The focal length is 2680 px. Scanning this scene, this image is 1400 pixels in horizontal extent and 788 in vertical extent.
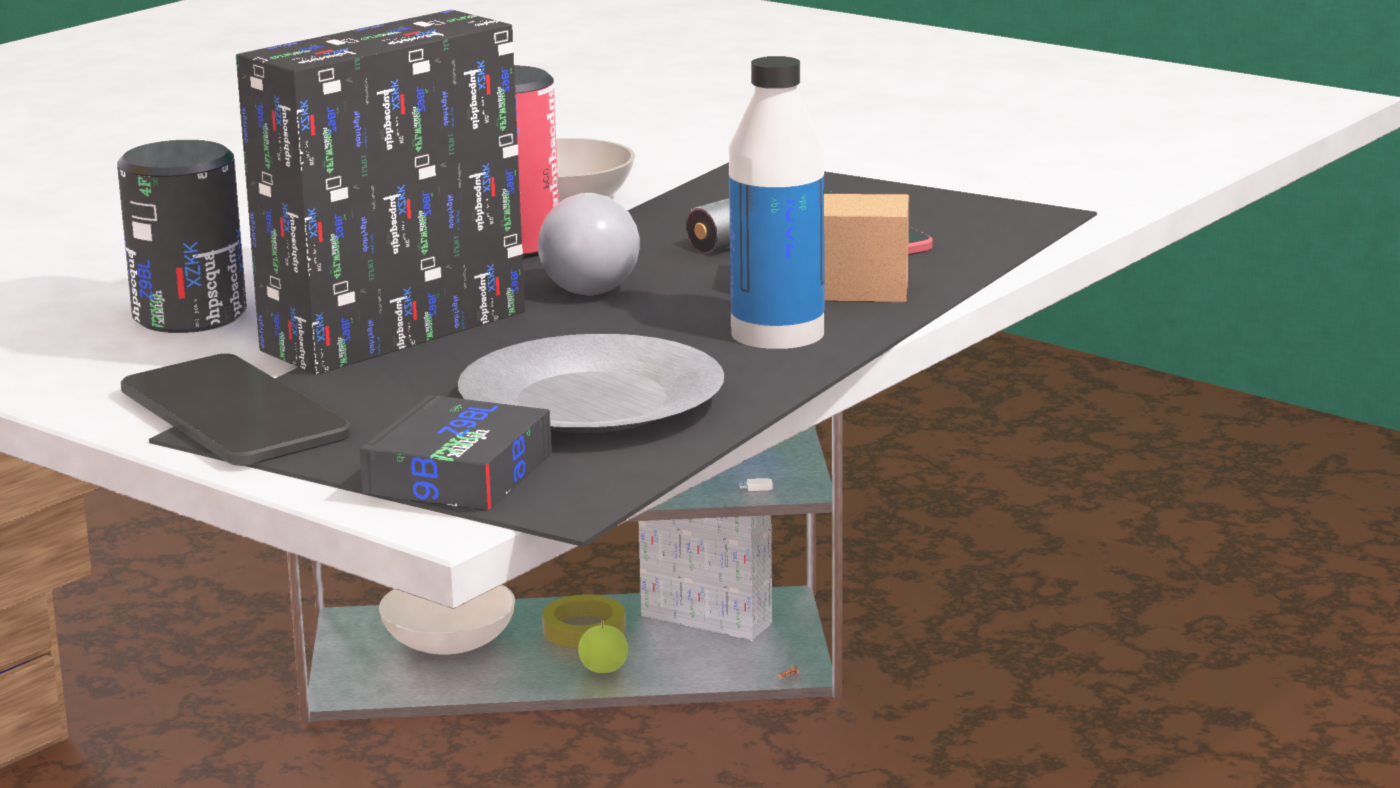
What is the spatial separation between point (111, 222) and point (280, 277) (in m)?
0.362

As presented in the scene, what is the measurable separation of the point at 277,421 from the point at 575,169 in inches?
20.48

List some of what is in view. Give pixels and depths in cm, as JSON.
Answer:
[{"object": "bottle", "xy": [776, 214], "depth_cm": 163.2}, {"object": "box", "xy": [382, 187], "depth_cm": 163.1}]

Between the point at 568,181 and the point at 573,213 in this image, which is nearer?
the point at 573,213

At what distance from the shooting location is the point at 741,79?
230.9cm

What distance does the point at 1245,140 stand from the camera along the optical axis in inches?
82.65

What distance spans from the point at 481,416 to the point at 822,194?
0.288 meters

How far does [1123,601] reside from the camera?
11.425ft

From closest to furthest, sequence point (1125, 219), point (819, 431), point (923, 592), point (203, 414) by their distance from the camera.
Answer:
point (203, 414) < point (1125, 219) < point (923, 592) < point (819, 431)

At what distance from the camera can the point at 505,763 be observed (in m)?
3.105

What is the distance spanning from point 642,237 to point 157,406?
1.425ft

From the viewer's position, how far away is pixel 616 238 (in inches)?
68.17

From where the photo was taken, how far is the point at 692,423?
154.7 cm

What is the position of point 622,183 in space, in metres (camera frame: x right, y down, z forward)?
(-0.056, -0.153, 1.950)

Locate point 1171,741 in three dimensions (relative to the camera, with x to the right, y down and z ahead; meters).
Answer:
(0.549, 0.405, 3.126)

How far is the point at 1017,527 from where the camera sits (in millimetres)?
3710

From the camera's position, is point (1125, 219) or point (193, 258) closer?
point (193, 258)

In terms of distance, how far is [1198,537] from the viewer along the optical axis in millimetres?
3668
